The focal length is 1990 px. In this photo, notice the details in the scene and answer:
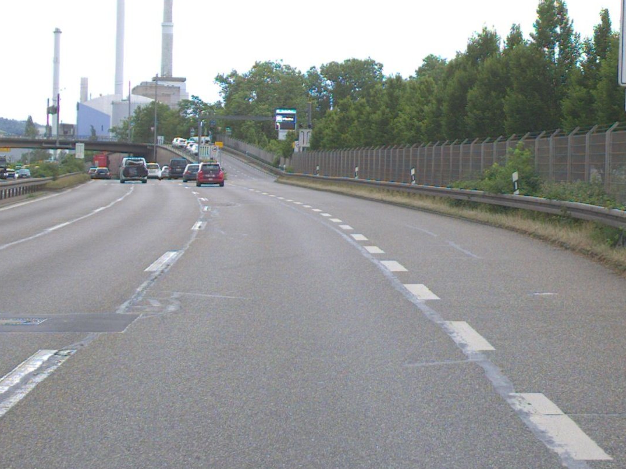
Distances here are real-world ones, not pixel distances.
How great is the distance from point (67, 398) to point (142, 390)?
0.64 meters

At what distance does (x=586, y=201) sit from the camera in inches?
1575

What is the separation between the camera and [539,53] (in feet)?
215

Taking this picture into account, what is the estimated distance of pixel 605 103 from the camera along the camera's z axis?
57.0 m

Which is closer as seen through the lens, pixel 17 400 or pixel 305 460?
pixel 305 460

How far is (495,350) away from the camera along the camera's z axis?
16139 millimetres

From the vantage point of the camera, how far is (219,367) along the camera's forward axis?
582 inches

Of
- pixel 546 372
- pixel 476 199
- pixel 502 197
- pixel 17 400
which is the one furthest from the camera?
pixel 476 199

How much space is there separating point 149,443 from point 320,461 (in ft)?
3.97

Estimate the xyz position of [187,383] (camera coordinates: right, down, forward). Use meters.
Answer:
(-0.86, 1.02, 13.82)

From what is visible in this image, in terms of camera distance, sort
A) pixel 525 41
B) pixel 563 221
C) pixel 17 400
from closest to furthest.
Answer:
pixel 17 400 < pixel 563 221 < pixel 525 41

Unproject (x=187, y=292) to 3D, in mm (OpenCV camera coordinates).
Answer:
(-1476, 673, 23437)

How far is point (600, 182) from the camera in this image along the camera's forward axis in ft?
134

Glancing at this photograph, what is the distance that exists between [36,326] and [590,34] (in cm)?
4942

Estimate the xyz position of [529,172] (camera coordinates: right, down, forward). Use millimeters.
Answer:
(5554, -1573, 50895)

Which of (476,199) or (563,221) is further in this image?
(476,199)

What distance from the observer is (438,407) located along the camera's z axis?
40.8 ft

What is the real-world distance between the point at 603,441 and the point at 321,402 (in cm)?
229

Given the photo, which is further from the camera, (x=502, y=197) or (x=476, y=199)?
(x=476, y=199)

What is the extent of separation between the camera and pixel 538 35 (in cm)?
7346

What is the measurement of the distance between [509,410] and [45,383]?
3435mm

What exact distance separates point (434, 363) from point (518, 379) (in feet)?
3.43

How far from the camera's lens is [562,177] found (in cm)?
4928
